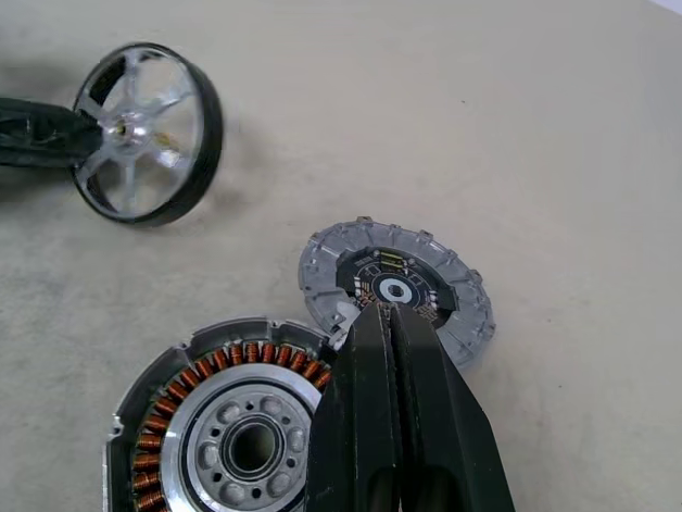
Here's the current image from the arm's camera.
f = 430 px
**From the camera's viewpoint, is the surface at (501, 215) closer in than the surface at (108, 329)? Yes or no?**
no

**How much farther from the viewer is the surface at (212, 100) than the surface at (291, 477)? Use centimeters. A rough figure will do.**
7 cm

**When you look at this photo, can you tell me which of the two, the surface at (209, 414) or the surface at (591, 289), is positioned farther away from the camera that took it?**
the surface at (591, 289)

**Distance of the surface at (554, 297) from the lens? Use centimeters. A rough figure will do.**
23 cm

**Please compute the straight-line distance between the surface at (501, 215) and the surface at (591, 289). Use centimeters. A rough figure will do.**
6 cm

